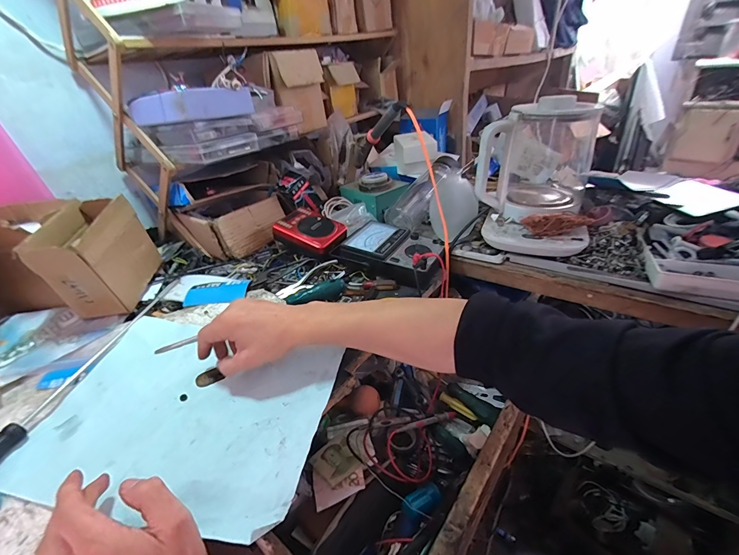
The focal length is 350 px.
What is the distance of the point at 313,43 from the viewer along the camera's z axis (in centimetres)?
79.1

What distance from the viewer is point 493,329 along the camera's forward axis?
330 millimetres

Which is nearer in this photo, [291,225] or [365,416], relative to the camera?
[365,416]

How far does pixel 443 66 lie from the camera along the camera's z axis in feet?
3.169

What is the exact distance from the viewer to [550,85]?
153.6cm

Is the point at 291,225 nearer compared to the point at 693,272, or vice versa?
the point at 693,272

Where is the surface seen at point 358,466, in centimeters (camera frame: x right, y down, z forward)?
(-1.4, 25.2, 46.7)

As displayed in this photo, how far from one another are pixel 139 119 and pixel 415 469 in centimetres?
73.0

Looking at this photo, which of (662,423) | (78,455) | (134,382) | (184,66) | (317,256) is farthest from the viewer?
(184,66)

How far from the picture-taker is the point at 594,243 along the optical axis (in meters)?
0.563

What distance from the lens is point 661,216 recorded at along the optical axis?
1.850ft

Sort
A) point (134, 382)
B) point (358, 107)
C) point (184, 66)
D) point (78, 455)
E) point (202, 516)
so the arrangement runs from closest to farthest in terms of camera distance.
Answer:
point (202, 516) < point (78, 455) < point (134, 382) < point (184, 66) < point (358, 107)

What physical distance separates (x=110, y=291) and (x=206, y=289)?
0.137m

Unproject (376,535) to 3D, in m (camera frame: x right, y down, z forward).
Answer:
(0.008, 0.302, 0.409)

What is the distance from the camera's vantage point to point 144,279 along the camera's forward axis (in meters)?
0.625

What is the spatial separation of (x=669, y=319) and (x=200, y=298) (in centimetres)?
69.7

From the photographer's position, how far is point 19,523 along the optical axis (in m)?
0.329

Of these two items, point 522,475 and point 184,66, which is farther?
point 522,475

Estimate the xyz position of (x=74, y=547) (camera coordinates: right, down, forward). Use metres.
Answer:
(-0.210, 0.192, 0.248)

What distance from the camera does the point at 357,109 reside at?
3.099 ft

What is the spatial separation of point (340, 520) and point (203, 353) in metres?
0.263

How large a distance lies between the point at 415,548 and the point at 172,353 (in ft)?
1.345

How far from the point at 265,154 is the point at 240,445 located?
2.263 ft
